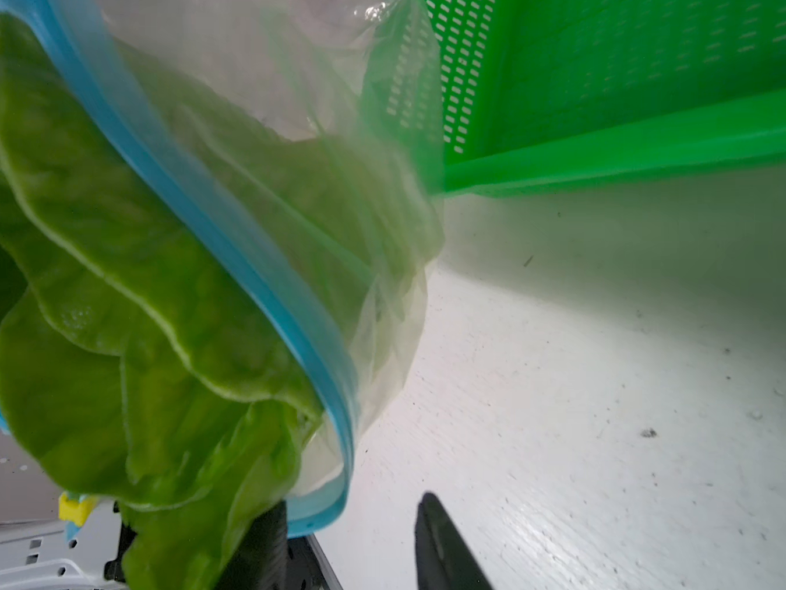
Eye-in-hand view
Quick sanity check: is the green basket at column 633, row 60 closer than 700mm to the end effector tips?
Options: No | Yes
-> Yes
